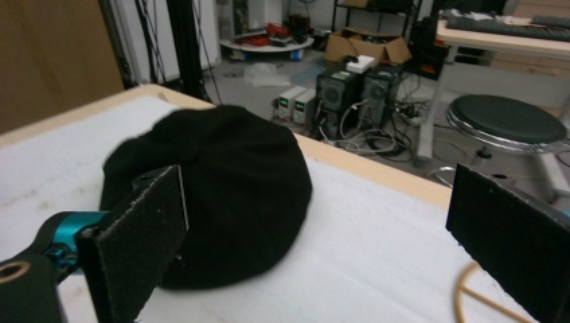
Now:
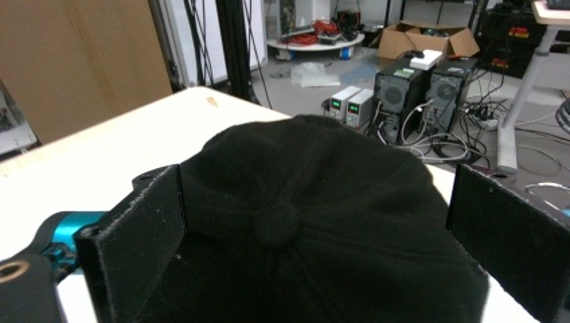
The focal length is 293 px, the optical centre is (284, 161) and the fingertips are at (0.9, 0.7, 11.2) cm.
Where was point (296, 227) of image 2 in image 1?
[197, 152]
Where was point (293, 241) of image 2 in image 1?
[196, 159]
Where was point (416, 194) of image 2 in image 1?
[276, 147]
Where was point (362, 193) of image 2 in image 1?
[240, 144]
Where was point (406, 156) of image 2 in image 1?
[280, 129]
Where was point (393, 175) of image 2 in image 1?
[264, 138]
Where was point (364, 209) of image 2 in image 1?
[237, 149]
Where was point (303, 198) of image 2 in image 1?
[206, 143]
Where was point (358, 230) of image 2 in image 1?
[231, 159]
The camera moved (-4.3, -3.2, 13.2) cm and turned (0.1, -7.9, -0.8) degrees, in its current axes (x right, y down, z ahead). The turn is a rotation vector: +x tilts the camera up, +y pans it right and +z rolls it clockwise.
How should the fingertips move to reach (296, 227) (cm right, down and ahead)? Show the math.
In image 1: (197, 152)
Lens distortion: small
Without the rotation = (197, 152) rotated by (-0.1, 7.9, 0.8) degrees = (240, 152)
Disparity in y = 152 − 227 = -75 px
Pixels from centre = 152 − 161 = -9 px
Depth = (focal length × move down − pixels from centre × move ahead) ÷ disparity = (293 × (-3.2) − (-9) × 13.2) ÷ (-75) = (-937.6 − (-118.8)) ÷ (-75) = -818.8 ÷ (-75) = 10.9 cm
Right of the camera = (x − centre x) × depth ÷ focal length = (296 − 284) × 10.9 ÷ 293 = 0.4 cm
Down from the camera = (y − centre y) × depth ÷ focal length = (227 − 161) × 10.9 ÷ 293 = 2.5 cm
Offset = (right, down, depth) − fingertips = (0.4, 2.5, 10.9) − (0.9, 0.7, 11.2) = (-0.5, 1.8, -0.3) cm
Between the fingers? maybe
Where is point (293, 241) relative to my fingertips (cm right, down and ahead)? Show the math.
In image 1: (196, 159)
Lens distortion: small
Without the rotation = (196, 159) rotated by (-0.1, 7.9, 0.8) degrees = (239, 159)
Disparity in y = 159 − 241 = -82 px
Pixels from centre = 159 − 161 = -2 px
Depth = (focal length × move down − pixels from centre × move ahead) ÷ disparity = (293 × (-3.2) − (-2) × 13.2) ÷ (-82) = (-937.6 − (-26.4)) ÷ (-82) = -911.2 ÷ (-82) = 11.1 cm
Right of the camera = (x − centre x) × depth ÷ focal length = (293 − 284) × 11.1 ÷ 293 = 0.3 cm
Down from the camera = (y − centre y) × depth ÷ focal length = (241 − 161) × 11.1 ÷ 293 = 3.0 cm
Offset = (right, down, depth) − fingertips = (0.3, 3.0, 11.1) − (0.9, 0.7, 11.2) = (-0.6, 2.3, -0.1) cm
Between the fingers? no
